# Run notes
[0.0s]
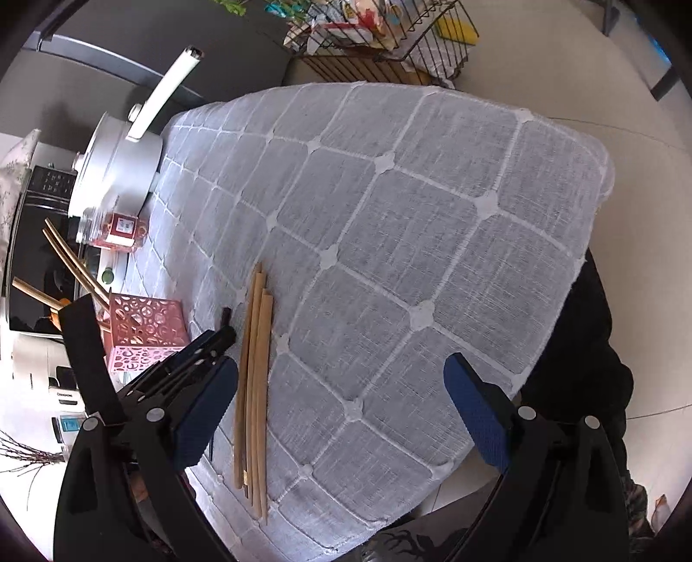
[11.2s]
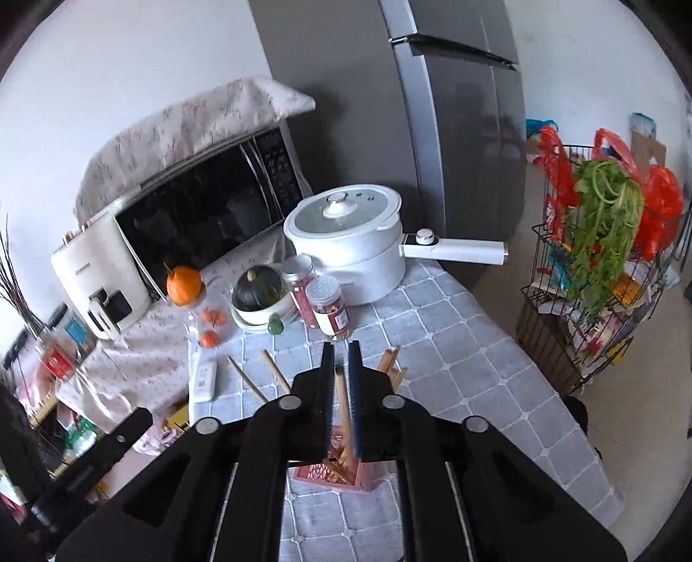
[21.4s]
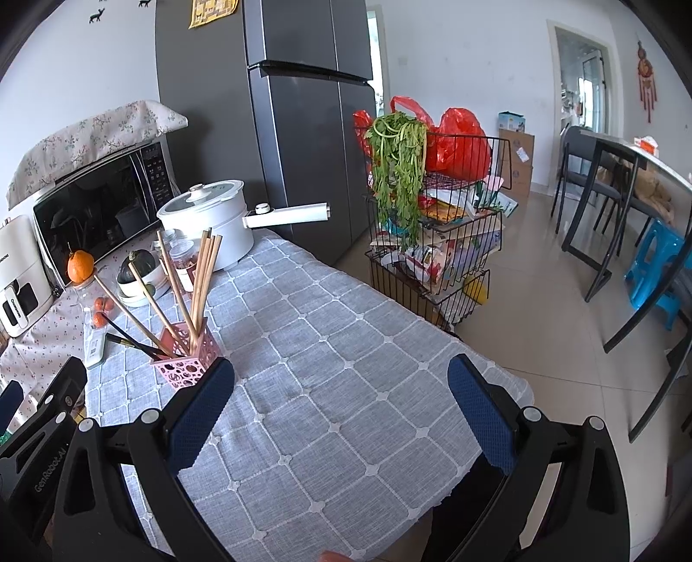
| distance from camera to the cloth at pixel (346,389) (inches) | 12.9 |
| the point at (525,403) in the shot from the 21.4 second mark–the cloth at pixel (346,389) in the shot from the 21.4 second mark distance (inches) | 10.0 |
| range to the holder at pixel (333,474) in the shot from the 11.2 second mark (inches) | 9.3 |
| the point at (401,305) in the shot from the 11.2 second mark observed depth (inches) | 20.5 |
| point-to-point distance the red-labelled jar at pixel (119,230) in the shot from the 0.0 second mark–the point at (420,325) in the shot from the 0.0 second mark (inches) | 19.7 |
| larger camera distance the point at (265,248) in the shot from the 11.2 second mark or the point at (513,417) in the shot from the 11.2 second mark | point at (265,248) in the shot from the 11.2 second mark |
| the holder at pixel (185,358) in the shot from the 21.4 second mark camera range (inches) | 10.5 |
